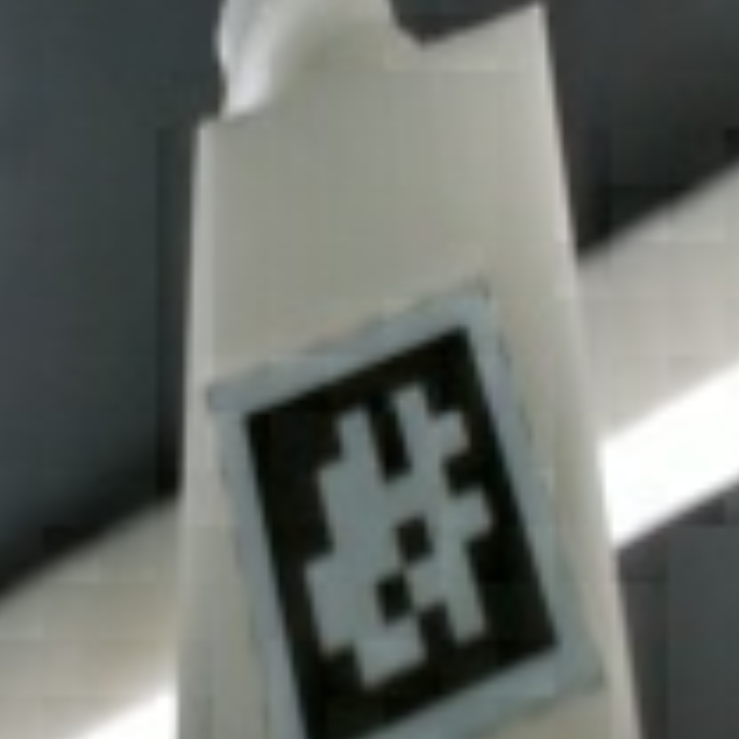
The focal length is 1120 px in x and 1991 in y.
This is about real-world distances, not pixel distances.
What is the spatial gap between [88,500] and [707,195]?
0.15 metres

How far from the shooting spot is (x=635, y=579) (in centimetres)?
31.1

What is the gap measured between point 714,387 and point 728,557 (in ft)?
0.27

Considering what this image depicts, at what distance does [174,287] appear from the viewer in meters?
0.24

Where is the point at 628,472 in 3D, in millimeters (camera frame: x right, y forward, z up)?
(56, 246, -13)

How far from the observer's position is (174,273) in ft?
0.77

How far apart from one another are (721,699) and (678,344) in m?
0.12

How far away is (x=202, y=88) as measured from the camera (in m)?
0.22

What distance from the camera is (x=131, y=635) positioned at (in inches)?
9.95

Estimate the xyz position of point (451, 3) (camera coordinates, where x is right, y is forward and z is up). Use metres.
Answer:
(0.016, 0.224, 0.040)

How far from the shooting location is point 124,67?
214 mm

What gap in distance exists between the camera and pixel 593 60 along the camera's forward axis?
0.777ft

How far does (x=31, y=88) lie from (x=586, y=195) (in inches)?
4.65

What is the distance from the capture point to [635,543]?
305mm

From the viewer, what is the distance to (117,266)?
232mm

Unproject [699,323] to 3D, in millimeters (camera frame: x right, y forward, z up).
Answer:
(72, 248, 5)

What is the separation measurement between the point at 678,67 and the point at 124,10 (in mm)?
115
